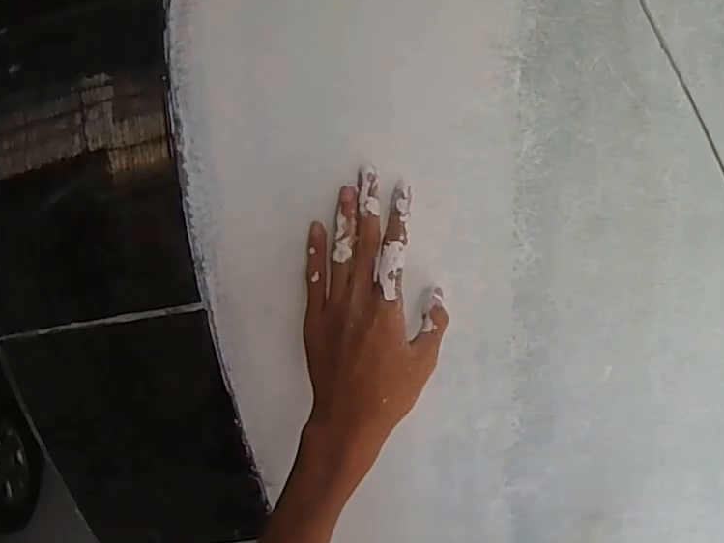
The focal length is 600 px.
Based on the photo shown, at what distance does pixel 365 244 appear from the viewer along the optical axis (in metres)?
0.40

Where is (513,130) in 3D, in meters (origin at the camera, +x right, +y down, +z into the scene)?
(0.103, -0.100, 0.402)

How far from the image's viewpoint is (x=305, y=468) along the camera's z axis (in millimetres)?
375

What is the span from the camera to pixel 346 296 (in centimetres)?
39.6

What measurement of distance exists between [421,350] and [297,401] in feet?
0.43

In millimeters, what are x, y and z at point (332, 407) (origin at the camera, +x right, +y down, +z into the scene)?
(-21, 86, 380)

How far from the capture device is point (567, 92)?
1.286ft

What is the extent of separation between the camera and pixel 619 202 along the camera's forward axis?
1.421ft

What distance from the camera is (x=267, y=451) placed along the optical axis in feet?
1.62

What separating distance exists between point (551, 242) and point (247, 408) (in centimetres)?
27.8

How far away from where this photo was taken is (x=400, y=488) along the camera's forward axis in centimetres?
52.9

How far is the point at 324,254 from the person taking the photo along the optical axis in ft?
1.35

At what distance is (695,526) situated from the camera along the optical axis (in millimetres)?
619

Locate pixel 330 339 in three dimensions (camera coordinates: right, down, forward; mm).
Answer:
(-22, 44, 396)
